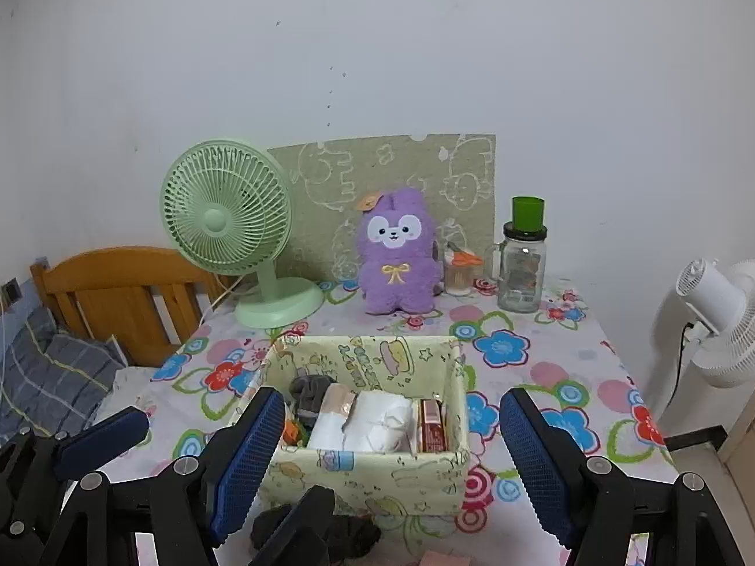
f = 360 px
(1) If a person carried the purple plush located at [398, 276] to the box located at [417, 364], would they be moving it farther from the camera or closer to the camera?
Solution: closer
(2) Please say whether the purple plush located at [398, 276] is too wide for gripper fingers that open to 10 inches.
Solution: no
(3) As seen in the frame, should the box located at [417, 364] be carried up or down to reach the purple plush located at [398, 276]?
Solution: up
